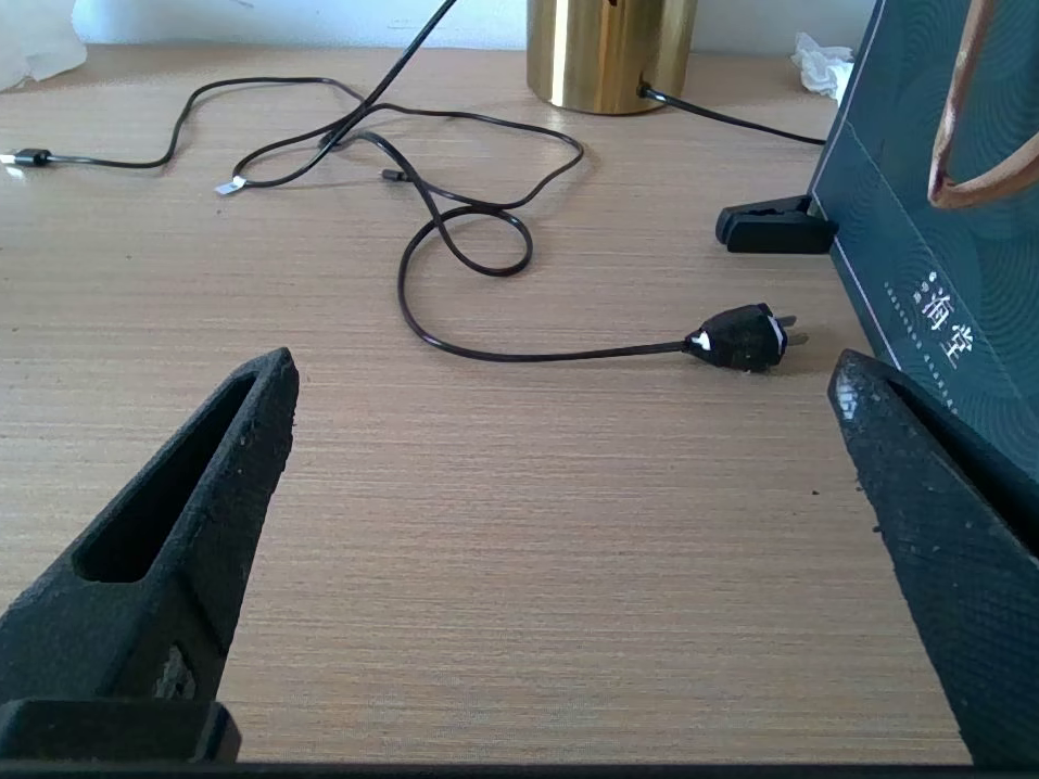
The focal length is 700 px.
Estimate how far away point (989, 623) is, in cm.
7.8
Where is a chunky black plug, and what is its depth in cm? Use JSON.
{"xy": [740, 340], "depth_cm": 31.3}
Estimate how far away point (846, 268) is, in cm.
36.6
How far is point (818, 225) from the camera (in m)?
0.380
